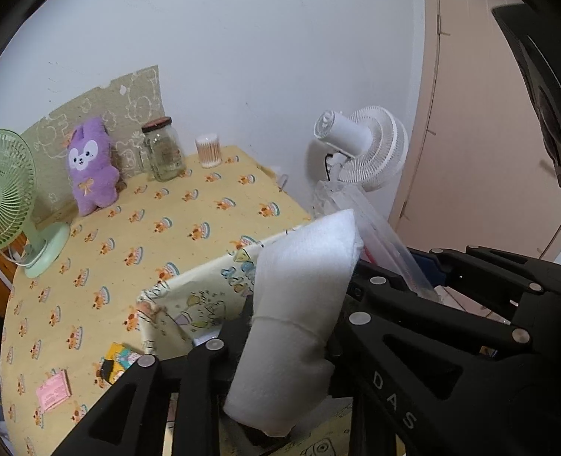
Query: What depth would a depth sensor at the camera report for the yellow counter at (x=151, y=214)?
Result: 38.2 cm.
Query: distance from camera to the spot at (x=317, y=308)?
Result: 6.6 cm.
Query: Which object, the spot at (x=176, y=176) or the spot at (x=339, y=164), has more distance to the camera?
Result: The spot at (x=339, y=164).
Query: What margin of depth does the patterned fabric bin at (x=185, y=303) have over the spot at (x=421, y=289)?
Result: 7.0 cm.
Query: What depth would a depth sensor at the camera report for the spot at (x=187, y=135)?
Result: 54.2 cm.
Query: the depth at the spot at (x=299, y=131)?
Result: 71.0 cm.
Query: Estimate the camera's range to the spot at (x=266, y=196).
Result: 40.1 cm.
